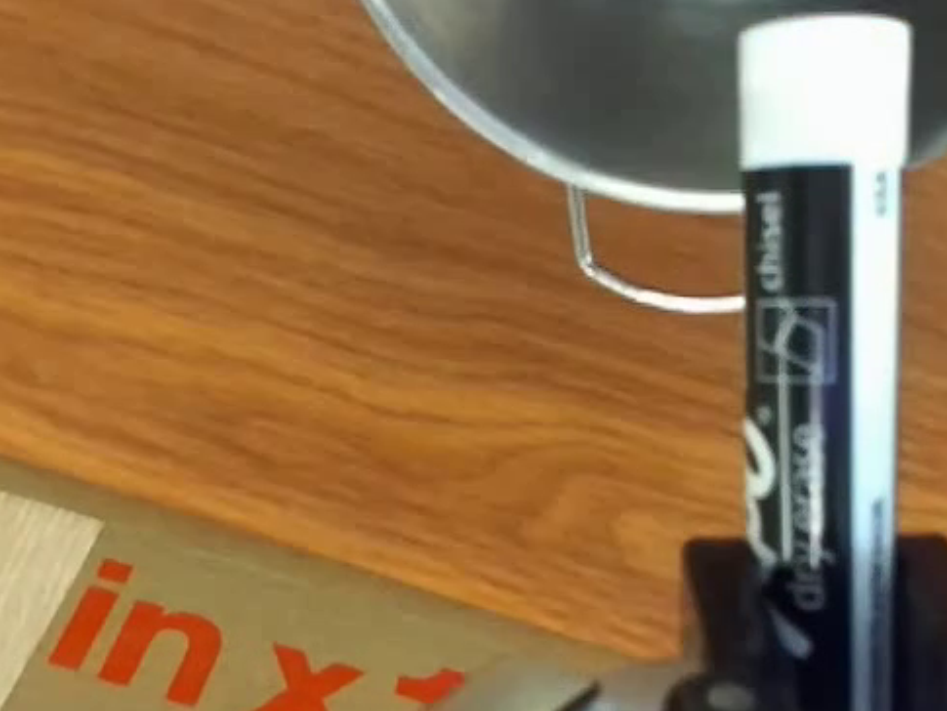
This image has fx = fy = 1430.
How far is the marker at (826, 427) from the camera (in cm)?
16.1
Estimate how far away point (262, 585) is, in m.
0.33
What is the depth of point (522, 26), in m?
0.21
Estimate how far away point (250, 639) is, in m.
0.32
